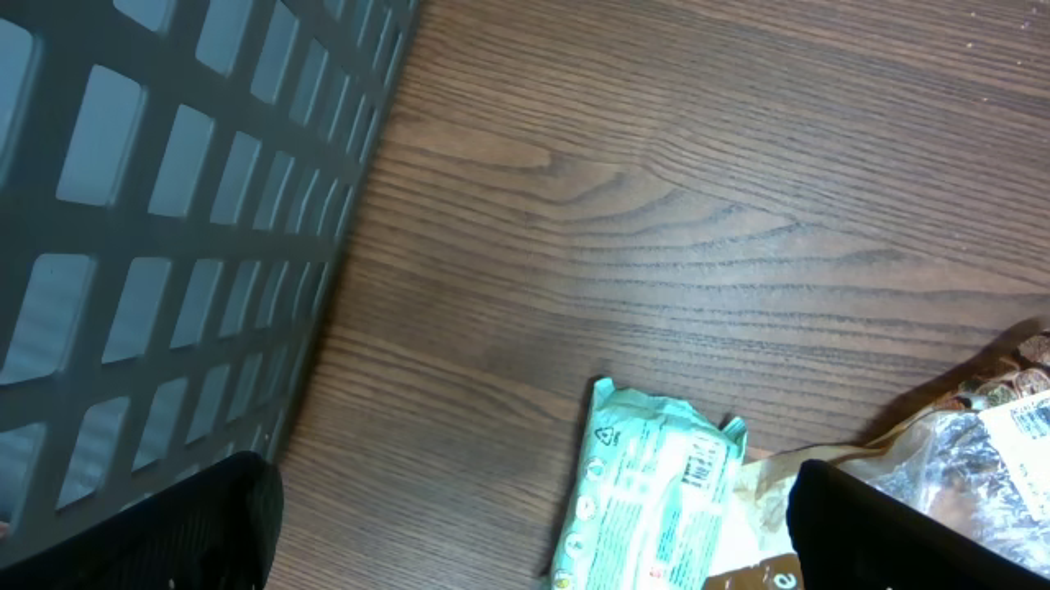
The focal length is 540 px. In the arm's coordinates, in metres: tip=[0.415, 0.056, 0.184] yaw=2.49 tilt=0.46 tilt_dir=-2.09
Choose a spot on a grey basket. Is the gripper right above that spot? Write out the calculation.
Grey basket: at (194, 108)
Where the gripper would land: (547, 360)
Offset right in the picture ≈ -0.078 m
Offset up in the picture ≈ 0.075 m
Picture right, in the arm's axes = (cos(yaw), sin(yaw)) = (cos(2.49), sin(2.49)) = (-0.795, 0.606)
Picture up, in the arm's axes = (-sin(yaw), cos(yaw)) = (-0.606, -0.795)
Move = offset right · picture right + offset up · picture up = -0.078 · (-0.795, 0.606) + 0.075 · (-0.606, -0.795) = (0.017, -0.107) m
New position = tip + move = (0.415, 0.056) + (0.017, -0.107) = (0.432, -0.051) m
Distance to move = √(0.017² + (-0.107)²) = 0.108 m
Lined up (within 0.02 m)? 0.108 ≥ 0.02, so no
